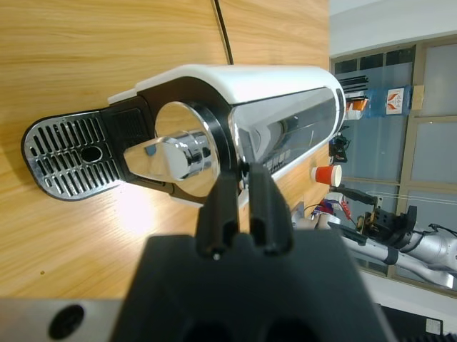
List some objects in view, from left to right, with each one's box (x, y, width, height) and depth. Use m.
white coffee machine: [23, 65, 323, 139], 0.187 m
red paper cup: [311, 165, 31, 22], 0.746 m

